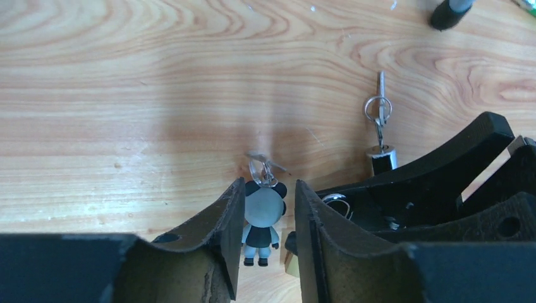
- distance from camera to the grey panda keychain at pixel (265, 189) (cm)? Round it. Write numbers in words.
- Seventeen centimetres.
- Does the extended centerline of the gripper come within 1 centimetre of the grey panda keychain at pixel (265, 189)? Write 1 for yes and 0 for no.
- 0
